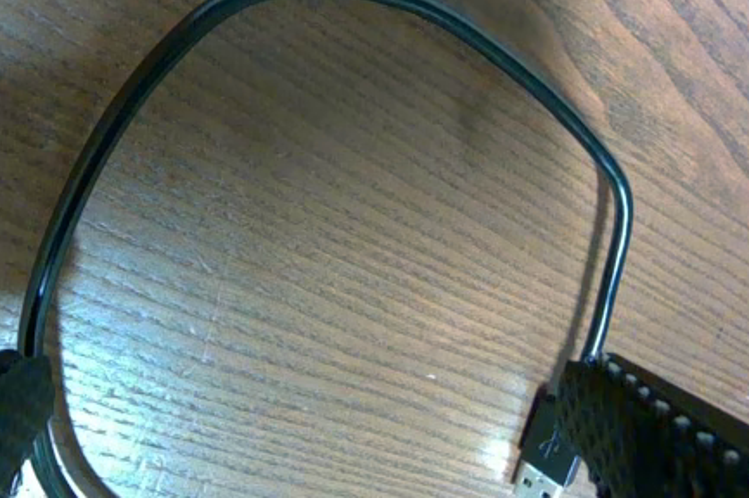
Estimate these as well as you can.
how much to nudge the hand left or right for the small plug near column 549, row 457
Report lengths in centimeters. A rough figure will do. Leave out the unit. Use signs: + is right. 7
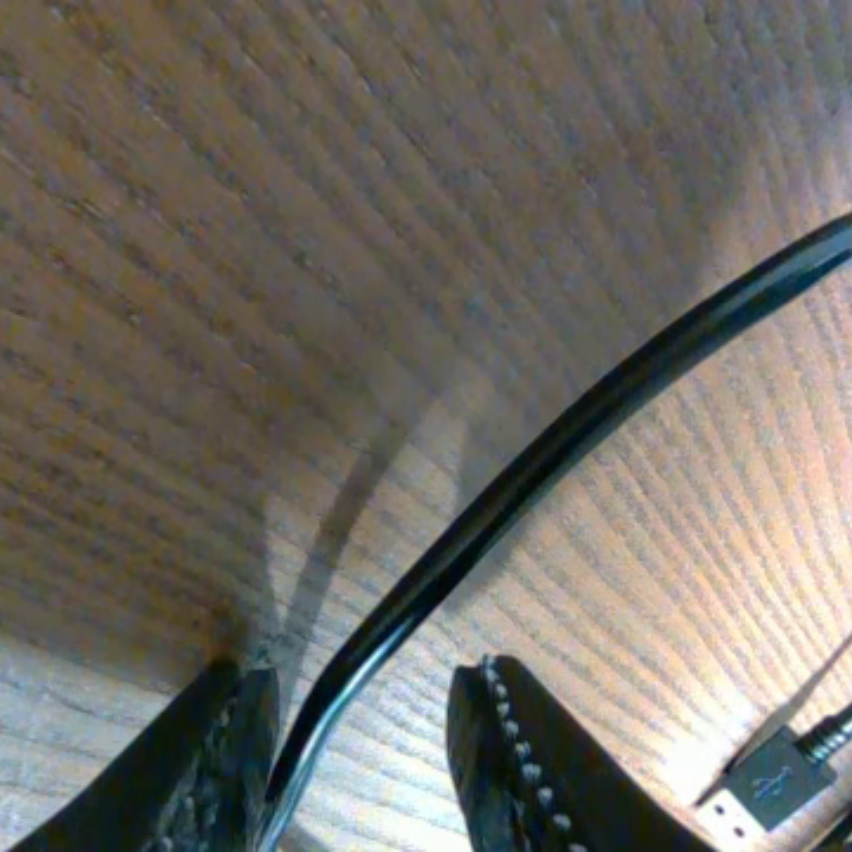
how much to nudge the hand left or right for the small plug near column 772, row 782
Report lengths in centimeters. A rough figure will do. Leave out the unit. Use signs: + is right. 10
